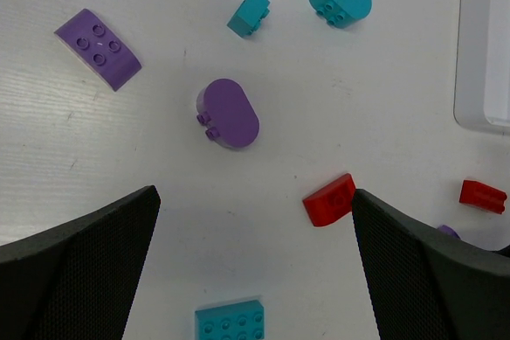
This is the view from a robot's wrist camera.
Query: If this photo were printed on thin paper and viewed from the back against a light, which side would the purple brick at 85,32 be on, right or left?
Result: right
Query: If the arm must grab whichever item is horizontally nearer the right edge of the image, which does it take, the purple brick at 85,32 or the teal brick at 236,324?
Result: the teal brick
